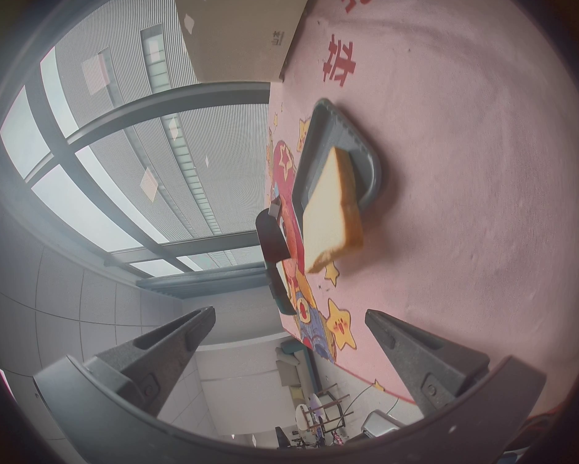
The estimated depth of the slice at pixel (331, 212) from the camera is 11 cm.
From the lens, point (365, 281) is about 12 cm away.
Point (290, 354) has a depth from the camera of 300 cm.
The depth of point (249, 211) is 147 cm.
Point (187, 267) is more remote from the camera than point (246, 182) by 104 cm.
The image puts point (386, 180) at a depth of 9 cm.
The range from the camera to point (291, 134) is 25 cm.
Taking depth into account, the slice at pixel (331, 212) and point (386, 180) are 4 cm apart.
